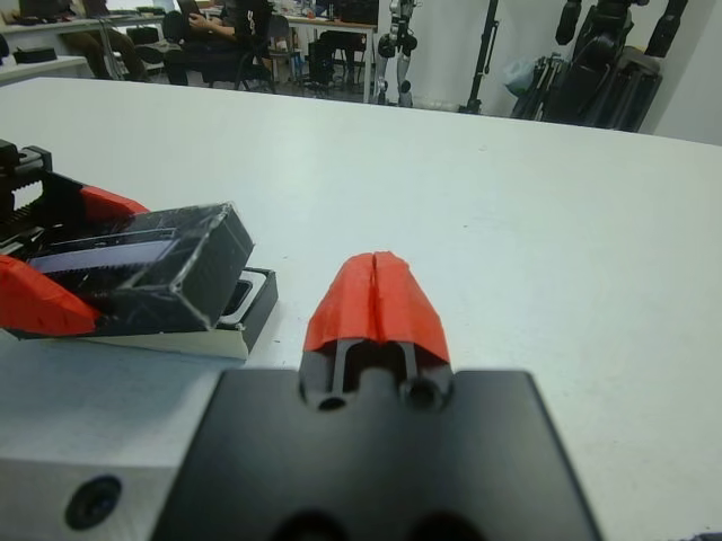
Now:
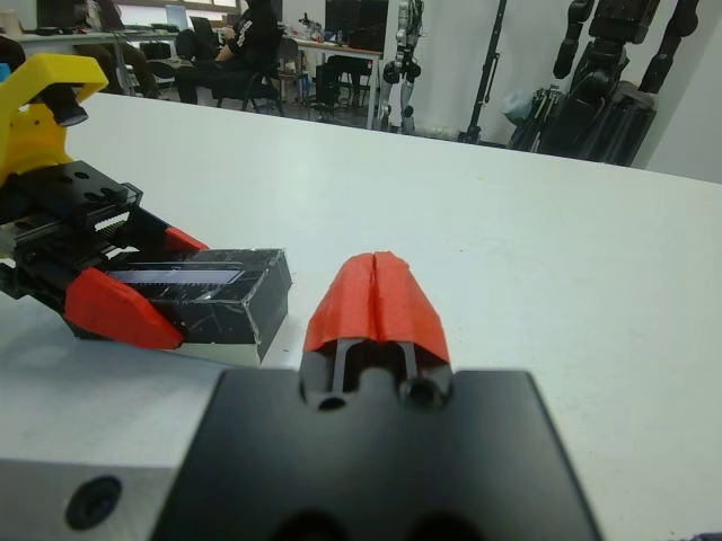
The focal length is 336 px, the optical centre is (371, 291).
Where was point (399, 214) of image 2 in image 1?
[399, 191]
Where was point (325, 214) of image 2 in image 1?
[321, 194]
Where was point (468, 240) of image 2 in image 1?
[471, 215]
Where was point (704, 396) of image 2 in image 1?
out of view
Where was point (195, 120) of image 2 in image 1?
[179, 101]
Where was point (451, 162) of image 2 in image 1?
[452, 135]
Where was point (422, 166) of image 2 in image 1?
[421, 140]
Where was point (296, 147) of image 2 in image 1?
[288, 125]
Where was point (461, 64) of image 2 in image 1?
[459, 34]
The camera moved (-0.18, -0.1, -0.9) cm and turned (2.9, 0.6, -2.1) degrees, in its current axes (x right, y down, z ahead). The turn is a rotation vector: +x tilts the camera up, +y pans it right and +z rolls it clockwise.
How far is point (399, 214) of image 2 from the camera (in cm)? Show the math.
Match in image 1: (399, 191)
Lens distortion: small
Without the rotation = (399, 191) rotated by (-2.9, -0.6, 2.1) degrees = (398, 210)
Shift in y = 210 - 214 = -4 px, too small to triangulate
Estimated depth: about 29.2 cm
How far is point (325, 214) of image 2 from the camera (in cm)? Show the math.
Match in image 1: (321, 194)
Lens distortion: small
Without the rotation = (321, 194) rotated by (-2.9, -0.6, 2.1) degrees = (321, 210)
Shift in x = 321 - 325 = -4 px, too small to triangulate
Estimated depth: about 28.1 cm
